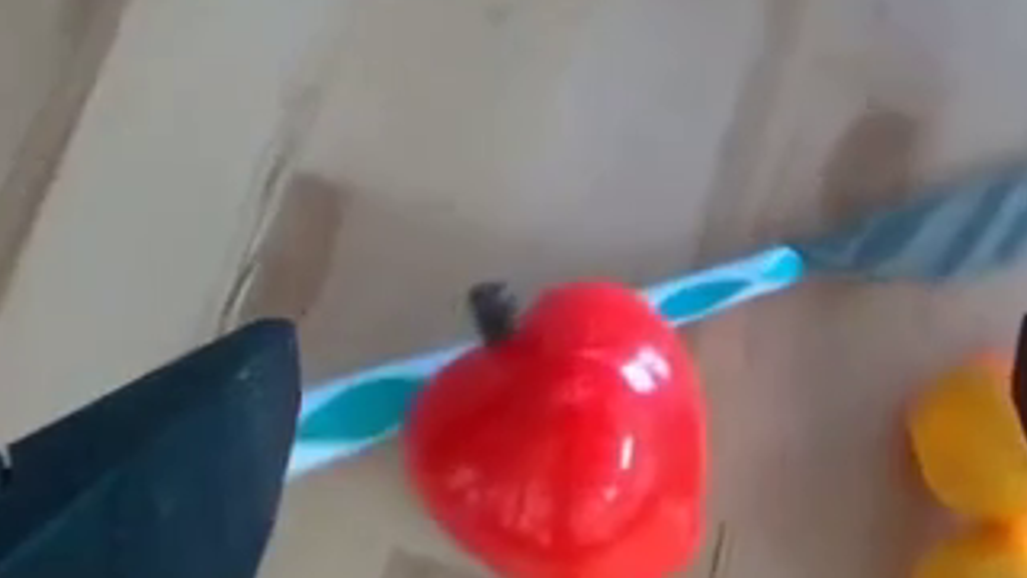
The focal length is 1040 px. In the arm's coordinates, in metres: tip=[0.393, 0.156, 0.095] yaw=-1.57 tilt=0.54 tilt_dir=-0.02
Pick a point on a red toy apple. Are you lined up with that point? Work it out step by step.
Red toy apple: at (560, 438)
Spot straight below the gripper: (631, 355)
Offset right in the picture ≈ -0.012 m
Offset up in the picture ≈ -0.014 m
Picture right, in the arm's axes = (cos(yaw), sin(yaw)) = (cos(-1.57), sin(-1.57)) = (0.001, -1.000)
Picture up, in the arm's axes = (-sin(yaw), cos(yaw)) = (1.000, 0.001)
Move = offset right × picture right + offset up × picture up = -0.012 × (0.001, -1.000) + (-0.014) × (1.000, 0.001) = (-0.014, 0.012) m
New position = tip + move = (0.393, 0.156) + (-0.014, 0.012) = (0.379, 0.168) m
Length of the move = √((-0.014)² + 0.012²) = 0.018 m
Lined up (within 0.02 m)? 0.018 < 0.02, so yes
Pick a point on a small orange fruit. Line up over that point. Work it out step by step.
Small orange fruit: at (993, 541)
Spot straight below the gripper: (631, 355)
Offset right in the picture ≈ 0.066 m
Offset up in the picture ≈ -0.032 m
Picture right, in the arm's axes = (cos(yaw), sin(yaw)) = (cos(-1.57), sin(-1.57)) = (0.001, -1.000)
Picture up, in the arm's axes = (-sin(yaw), cos(yaw)) = (1.000, 0.001)
Move = offset right × picture right + offset up × picture up = 0.066 × (0.001, -1.000) + (-0.032) × (1.000, 0.001) = (-0.032, -0.066) m
New position = tip + move = (0.393, 0.156) + (-0.032, -0.066) = (0.361, 0.090) m
Length of the move = √((-0.032)² + (-0.066)²) = 0.073 m
Lined up already (within 0.02 m)? 0.073 ≥ 0.02, so no
